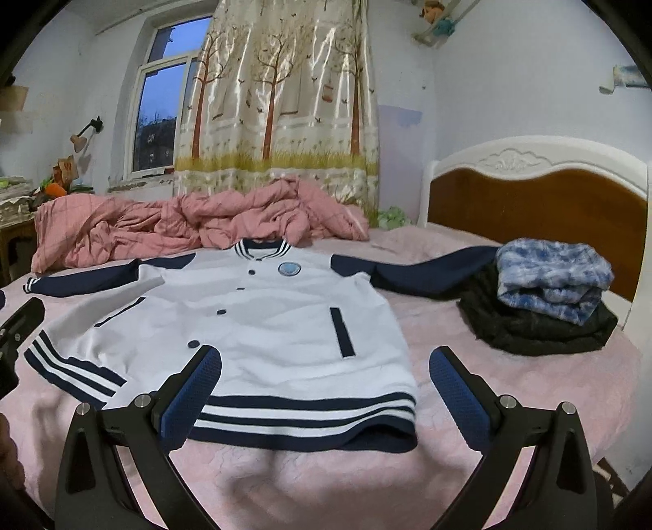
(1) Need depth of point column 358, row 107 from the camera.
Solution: 119.0 centimeters.
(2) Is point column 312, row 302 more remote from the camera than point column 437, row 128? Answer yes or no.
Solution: No.
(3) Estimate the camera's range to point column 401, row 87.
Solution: 125.7 centimeters.
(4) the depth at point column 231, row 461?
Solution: 15.1 centimeters.
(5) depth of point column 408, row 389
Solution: 22.1 centimeters.
